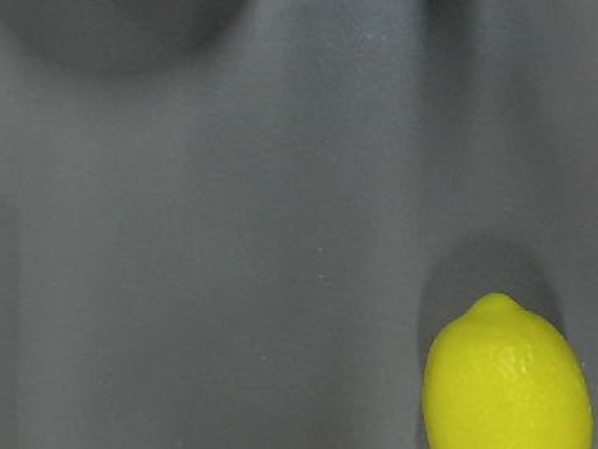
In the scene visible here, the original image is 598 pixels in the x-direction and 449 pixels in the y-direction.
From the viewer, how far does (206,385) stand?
0.357 meters

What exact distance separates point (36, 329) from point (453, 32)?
236mm

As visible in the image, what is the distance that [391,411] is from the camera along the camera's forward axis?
34.8cm

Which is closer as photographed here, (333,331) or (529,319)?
(529,319)

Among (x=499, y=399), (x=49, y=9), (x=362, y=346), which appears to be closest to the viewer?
(x=499, y=399)

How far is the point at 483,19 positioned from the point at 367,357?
0.164 metres

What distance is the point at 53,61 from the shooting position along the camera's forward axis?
14.73 inches

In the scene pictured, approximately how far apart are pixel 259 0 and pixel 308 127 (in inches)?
2.58

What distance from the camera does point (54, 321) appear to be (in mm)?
365

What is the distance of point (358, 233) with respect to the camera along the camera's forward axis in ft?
1.163

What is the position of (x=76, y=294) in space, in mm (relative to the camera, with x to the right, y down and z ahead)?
(-102, 32, 365)

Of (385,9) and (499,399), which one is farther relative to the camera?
(385,9)

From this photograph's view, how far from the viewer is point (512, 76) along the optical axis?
1.157 ft

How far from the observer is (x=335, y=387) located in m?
0.351

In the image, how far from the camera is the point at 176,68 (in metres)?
0.368

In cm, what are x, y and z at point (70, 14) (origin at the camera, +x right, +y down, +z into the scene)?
(-11.0, -10.1, 37.5)

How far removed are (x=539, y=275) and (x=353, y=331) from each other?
0.087 metres

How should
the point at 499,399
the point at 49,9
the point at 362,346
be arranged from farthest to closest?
1. the point at 49,9
2. the point at 362,346
3. the point at 499,399

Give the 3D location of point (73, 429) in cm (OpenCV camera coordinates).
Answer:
(-10.1, 9.2, 36.1)

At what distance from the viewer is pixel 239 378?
1.166 ft

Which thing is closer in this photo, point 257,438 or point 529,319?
point 529,319

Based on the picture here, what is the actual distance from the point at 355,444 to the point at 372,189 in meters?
0.114

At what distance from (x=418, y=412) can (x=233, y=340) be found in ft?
0.289
